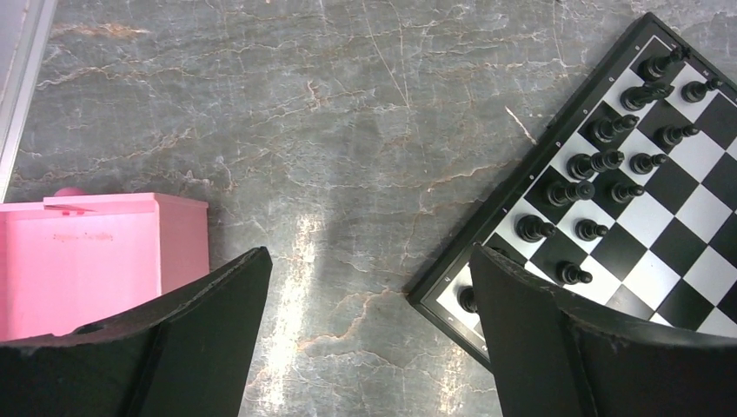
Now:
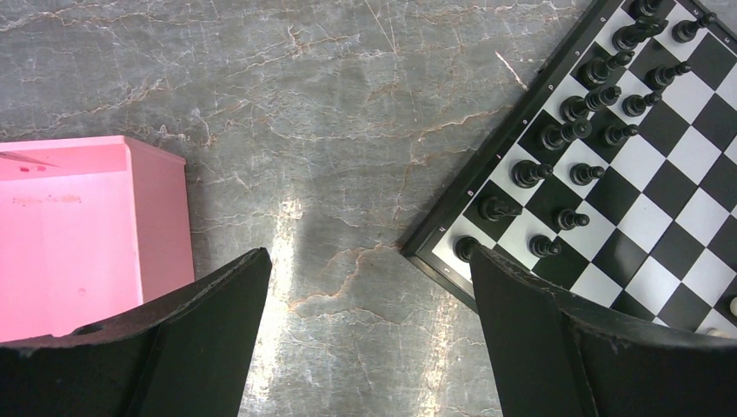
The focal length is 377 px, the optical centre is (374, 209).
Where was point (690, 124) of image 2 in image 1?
[699, 183]
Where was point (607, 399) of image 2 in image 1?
on the gripper
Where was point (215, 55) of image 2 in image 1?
[239, 106]
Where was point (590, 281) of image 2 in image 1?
hidden
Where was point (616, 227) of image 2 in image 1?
[622, 282]
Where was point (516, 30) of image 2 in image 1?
[526, 86]
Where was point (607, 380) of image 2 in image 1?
on the gripper
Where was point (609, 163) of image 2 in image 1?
[615, 219]
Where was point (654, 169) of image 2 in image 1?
[661, 226]
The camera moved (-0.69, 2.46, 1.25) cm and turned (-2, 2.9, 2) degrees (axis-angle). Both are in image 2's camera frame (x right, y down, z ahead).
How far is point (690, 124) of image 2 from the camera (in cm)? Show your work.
Same point in image 1: (699, 183)
Lens distortion: small
Without the rotation = (699, 183) rotated by (2, -2.9, -2) degrees = (667, 160)
Parallax in y = 160 − 124 = 36 px
Pixels from centre = 160 − 209 = -49 px
Depth = (focal length × move down − pixels from centre × move ahead) / parallax = (377 × 2.46 − (-49) × 1.25) / 36 = (927.42 − (-61.25)) / 36 = 988.67 / 36 = 27.5 cm
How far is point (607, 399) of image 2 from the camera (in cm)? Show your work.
Same point in image 1: it moves with the camera, so can't triangulate
Depth by eye ≈ 6.7 cm
